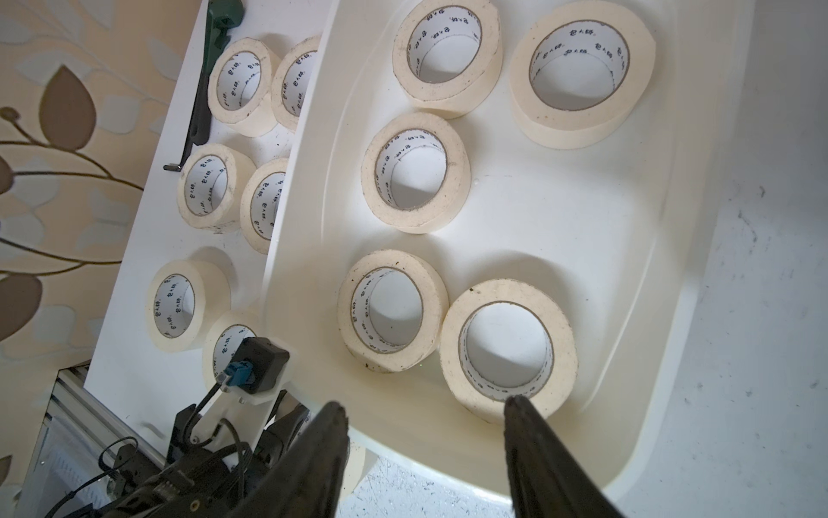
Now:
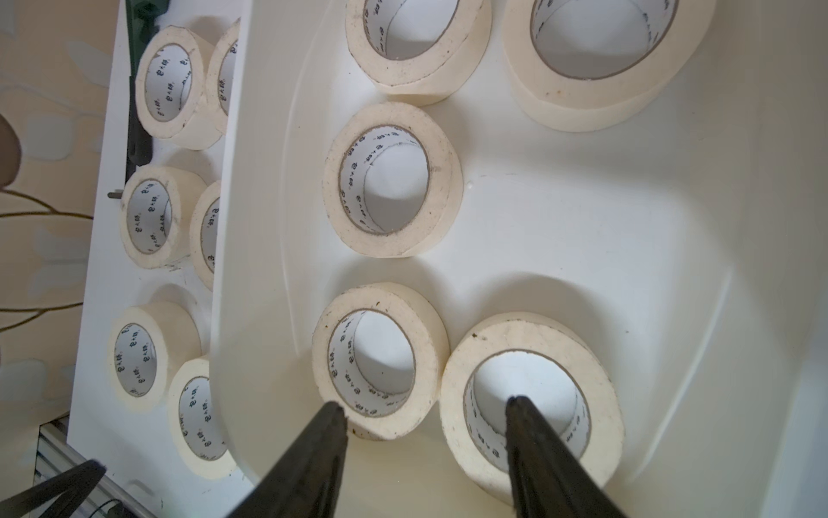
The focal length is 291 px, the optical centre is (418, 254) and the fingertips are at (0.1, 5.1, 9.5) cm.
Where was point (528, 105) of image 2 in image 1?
[523, 125]
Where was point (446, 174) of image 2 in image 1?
[460, 168]
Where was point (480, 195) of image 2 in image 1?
[484, 190]
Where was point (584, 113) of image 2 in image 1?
[564, 134]
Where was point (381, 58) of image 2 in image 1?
[418, 80]
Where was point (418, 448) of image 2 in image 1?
[417, 386]
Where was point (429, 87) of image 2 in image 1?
[452, 105]
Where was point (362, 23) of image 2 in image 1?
[406, 54]
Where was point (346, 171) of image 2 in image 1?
[381, 161]
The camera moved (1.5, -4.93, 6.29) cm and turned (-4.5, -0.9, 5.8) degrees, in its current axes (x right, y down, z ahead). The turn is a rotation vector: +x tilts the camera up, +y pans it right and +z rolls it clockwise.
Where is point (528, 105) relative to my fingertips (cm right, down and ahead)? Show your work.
In image 1: (523, 125)
Lens distortion: small, but non-square pixels can throw off triangulation
Depth ~ 21.2 cm
Right of the camera ~ 8.0 cm
Down from the camera ~ -10.1 cm
Offset = (right, down, depth) - fingertips = (8.0, -10.1, 21.2) - (0.1, 5.1, 9.5) = (7.9, -15.2, 11.7) cm
Between the fingers? no
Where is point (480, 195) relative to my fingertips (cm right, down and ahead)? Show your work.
In image 1: (484, 190)
Lens distortion: small
Without the rotation = (484, 190) rotated by (4.5, 0.9, -5.8) degrees = (482, 159)
Parallax in y = 159 - 195 = -36 px
Pixels from centre = 159 - 254 = -95 px
Depth = (focal length * move down - pixels from centre * move ahead) / parallax = (291 * (-4.93) - (-95) * 6.29) / (-36) = (-1434.63 - (-597.55)) / (-36) = -837.08 / (-36) = 23.3 cm
Right of the camera ~ 4.9 cm
Down from the camera ~ -4.3 cm
Offset = (right, down, depth) - fingertips = (4.9, -4.3, 23.3) - (0.1, 5.1, 9.5) = (4.8, -9.4, 13.8) cm
Between the fingers? no
